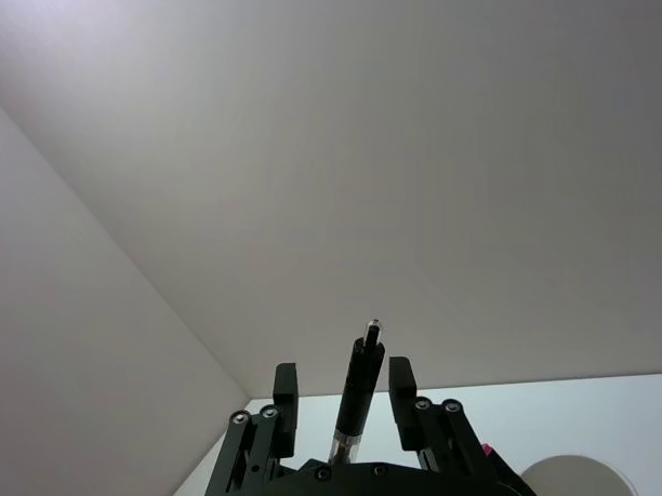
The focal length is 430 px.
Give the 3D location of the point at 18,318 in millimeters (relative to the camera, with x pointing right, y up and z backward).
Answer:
(-542, -122, -734)

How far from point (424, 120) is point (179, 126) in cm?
36.0

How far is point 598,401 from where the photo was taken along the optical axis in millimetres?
460

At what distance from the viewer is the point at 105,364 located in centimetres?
80.8

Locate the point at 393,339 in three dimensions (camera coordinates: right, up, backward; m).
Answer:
(0.093, -0.137, -0.632)

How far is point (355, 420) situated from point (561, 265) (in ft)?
1.17

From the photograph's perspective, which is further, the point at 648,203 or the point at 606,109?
the point at 648,203

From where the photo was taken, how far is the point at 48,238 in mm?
801

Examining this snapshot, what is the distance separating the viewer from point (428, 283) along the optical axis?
0.54 meters

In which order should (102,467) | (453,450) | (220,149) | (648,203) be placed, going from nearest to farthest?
(453,450)
(648,203)
(220,149)
(102,467)

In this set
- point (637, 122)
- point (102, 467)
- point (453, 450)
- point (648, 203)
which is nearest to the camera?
point (453, 450)

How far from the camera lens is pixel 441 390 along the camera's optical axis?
634 millimetres

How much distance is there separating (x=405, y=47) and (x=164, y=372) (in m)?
0.78

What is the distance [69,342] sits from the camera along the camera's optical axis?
0.78m

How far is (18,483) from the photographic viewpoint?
0.67 metres

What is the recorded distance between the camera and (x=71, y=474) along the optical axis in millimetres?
722

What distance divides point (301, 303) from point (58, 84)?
1.737 ft

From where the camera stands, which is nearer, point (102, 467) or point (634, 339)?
point (634, 339)

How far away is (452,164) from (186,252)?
53.3 cm

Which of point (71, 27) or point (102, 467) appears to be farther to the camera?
point (102, 467)

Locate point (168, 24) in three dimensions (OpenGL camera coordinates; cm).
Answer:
(-19.5, 26.8, -50.9)

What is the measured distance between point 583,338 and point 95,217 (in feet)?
2.91

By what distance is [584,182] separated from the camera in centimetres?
37.7
